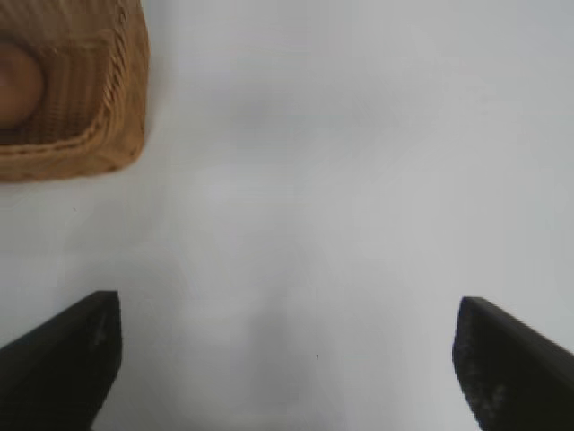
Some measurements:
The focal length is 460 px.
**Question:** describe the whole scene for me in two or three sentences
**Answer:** a brown woven basket is partly in view at the top left, with a rounded brownish thing inside it. the rest of the pale, plain surface is mostly empty. two dark gripper fingers poke in from the bottom corners.

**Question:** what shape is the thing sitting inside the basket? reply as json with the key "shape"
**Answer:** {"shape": "round"}

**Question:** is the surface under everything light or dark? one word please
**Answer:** light

**Question:** How far is the surface at column 429, row 118 from me, looking through this camera? In meters, please.
**Answer:** 0.365 m

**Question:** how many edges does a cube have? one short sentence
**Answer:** a cube has 12 edges.

**Question:** How far away does the basket located at column 122, row 136 sit from the point where this was shot? In meters, please.
**Answer:** 0.316 m

